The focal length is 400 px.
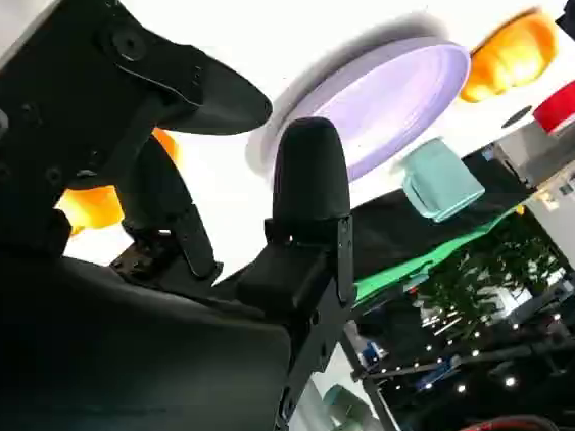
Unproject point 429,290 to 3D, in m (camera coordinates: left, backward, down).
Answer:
(-1.477, -4.100, 0.784)

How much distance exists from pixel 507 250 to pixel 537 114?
348.0 cm

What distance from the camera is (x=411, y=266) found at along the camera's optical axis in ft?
3.427

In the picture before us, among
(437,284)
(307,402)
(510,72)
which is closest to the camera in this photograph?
(510,72)

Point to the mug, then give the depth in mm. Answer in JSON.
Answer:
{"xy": [441, 181], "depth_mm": 529}

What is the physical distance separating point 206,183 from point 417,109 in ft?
0.707

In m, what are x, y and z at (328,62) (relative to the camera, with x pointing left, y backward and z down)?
(-0.027, -0.266, -0.101)

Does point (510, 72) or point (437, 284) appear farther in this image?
point (437, 284)

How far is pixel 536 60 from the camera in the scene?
0.350m

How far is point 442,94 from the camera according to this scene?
1.207ft

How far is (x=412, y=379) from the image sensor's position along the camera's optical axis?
15.758ft

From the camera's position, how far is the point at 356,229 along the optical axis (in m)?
0.970

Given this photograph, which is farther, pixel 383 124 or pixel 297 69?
pixel 383 124

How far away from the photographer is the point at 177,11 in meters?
0.176

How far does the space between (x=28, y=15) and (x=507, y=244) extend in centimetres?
419.3

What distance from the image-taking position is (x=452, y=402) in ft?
14.890

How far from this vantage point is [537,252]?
142.35 inches

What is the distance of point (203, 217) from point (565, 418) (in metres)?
5.009

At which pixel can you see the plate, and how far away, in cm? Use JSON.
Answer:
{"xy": [389, 93], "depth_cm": 34.3}
